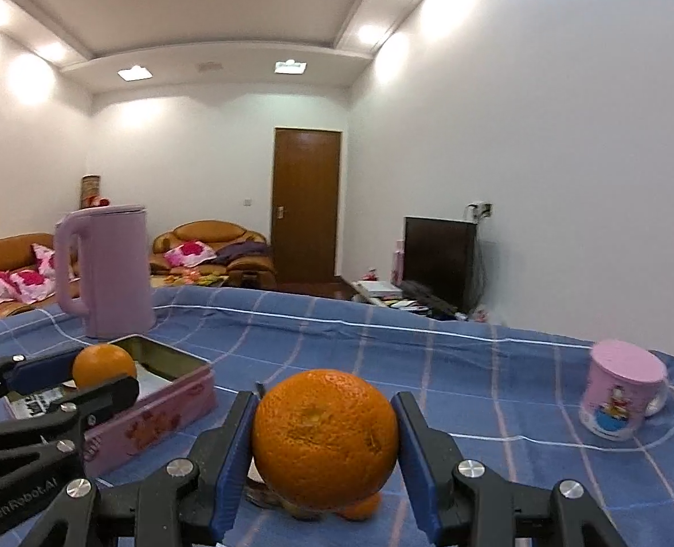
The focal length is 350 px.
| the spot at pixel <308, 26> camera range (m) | 2.93 |
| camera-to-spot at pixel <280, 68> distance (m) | 3.75 |
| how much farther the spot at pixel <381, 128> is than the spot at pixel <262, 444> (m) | 3.11 |
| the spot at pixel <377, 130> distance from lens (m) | 3.30 |
